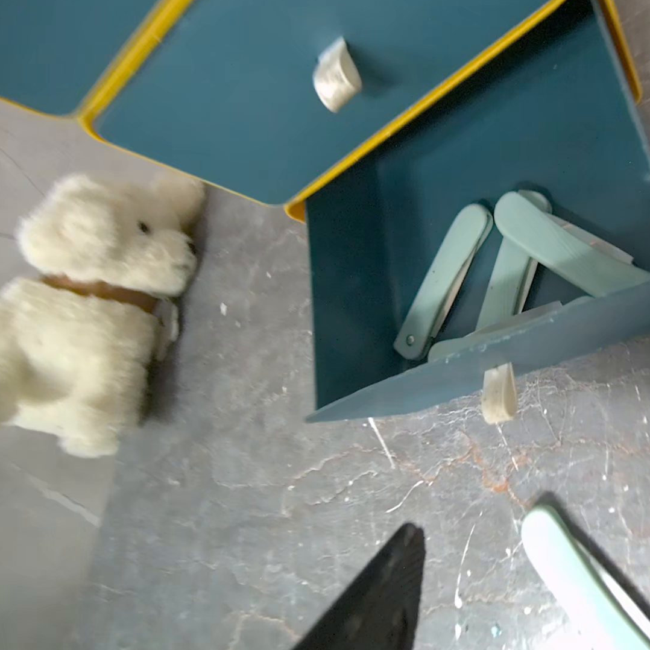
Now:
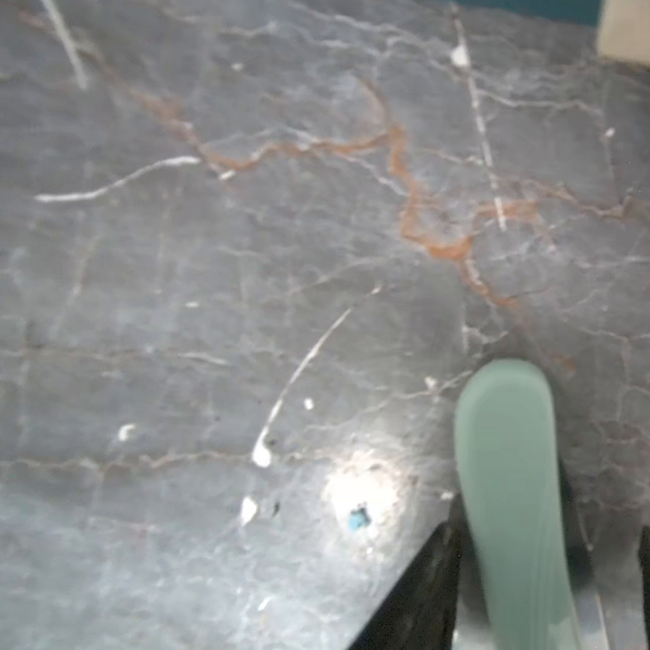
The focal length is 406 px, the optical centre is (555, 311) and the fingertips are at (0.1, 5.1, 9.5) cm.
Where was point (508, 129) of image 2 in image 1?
[508, 427]
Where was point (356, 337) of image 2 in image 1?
[478, 537]
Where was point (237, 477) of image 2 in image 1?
[452, 615]
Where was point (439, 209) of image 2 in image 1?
[494, 470]
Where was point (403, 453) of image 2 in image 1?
[506, 590]
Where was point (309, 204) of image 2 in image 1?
[454, 485]
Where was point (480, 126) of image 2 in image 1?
[499, 430]
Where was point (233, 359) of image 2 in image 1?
[442, 558]
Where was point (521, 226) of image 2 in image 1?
[523, 466]
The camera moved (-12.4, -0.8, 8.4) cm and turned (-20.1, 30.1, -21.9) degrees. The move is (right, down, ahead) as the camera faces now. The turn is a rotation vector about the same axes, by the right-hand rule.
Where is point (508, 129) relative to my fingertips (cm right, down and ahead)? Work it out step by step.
Same point in image 1: (508, 427)
Lens distortion: small
Corrected for the turn = (508, 427) rotated by (20.1, -30.1, 21.9) degrees = (238, 212)
Shift in x = 238 - 508 = -270 px
Pixels from centre = 238 - 555 = -317 px
Depth = (focal length * move right - pixels from centre * move ahead) / shift = (406 * (-12.4) - (-317) * 8.4) / (-270) = (-5034.4 - (-2662.8)) / (-270) = -2371.6 / (-270) = 8.8 cm
Right of the camera: about -1.0 cm
Down from the camera: about -3.7 cm
From the fingertips = (right, down, depth) - fingertips = (-1.0, -3.7, 8.8) - (0.1, 5.1, 9.5) = (-1.1, -8.8, -0.7) cm
Is that point where the fingertips would close? no
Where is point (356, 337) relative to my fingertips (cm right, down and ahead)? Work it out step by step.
Same point in image 1: (478, 537)
Lens distortion: small
Corrected for the turn = (478, 537) rotated by (20.1, -30.1, 21.9) degrees = (160, 321)
Shift in x = 160 - 356 = -196 px
Pixels from centre = 160 - 555 = -395 px
Depth = (focal length * move right - pixels from centre * move ahead) / shift = (406 * (-12.4) - (-395) * 8.4) / (-196) = (-5034.4 - (-3318)) / (-196) = -1716.4 / (-196) = 8.8 cm
Right of the camera = (x - centre x) * depth / focal length = (356 - 555) * 8.8 / 406 = -4.3 cm
Down from the camera = (y - centre y) * depth / focal length = (337 - 311) * 8.8 / 406 = 0.6 cm
From the fingertips = (right, down, depth) - fingertips = (-4.3, 0.6, 8.8) - (0.1, 5.1, 9.5) = (-4.4, -4.5, -0.7) cm
Is that point where the fingertips would close? no
